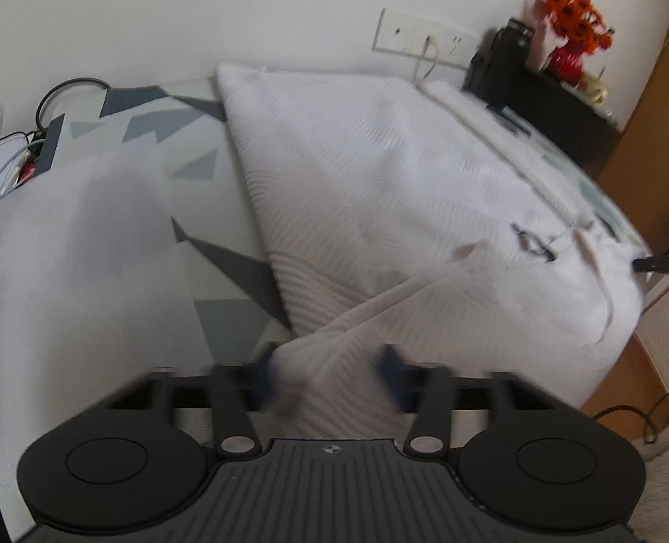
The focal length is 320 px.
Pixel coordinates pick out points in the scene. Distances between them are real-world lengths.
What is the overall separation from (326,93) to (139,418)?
48.6 cm

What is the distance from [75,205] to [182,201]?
0.109 metres

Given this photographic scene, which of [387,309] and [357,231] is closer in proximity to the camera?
[387,309]

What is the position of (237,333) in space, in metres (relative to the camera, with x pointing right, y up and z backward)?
(-0.055, -0.035, -0.175)

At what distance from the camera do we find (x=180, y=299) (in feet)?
0.596

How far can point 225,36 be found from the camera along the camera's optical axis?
1.260ft

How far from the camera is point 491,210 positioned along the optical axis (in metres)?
0.291

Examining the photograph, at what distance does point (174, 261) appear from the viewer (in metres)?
0.198

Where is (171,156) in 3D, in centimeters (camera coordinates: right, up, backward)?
(-15.8, 11.2, -27.2)

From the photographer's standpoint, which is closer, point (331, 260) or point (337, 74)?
point (331, 260)

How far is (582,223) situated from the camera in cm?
32.5

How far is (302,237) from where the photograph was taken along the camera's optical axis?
0.697 feet

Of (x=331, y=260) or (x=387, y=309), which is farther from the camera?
(x=331, y=260)

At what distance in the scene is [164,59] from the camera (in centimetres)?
36.5

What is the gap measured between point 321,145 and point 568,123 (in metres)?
0.686

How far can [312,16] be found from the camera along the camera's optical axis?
41.8 cm

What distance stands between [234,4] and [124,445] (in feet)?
1.787

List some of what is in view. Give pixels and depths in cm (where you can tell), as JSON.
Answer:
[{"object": "white garment", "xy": [373, 169], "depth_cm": 29.0}, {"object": "dark shelf", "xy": [564, 113], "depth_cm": 57.0}, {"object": "socket panel", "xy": [421, 35], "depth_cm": 51.8}, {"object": "drawstring", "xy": [610, 310]}]
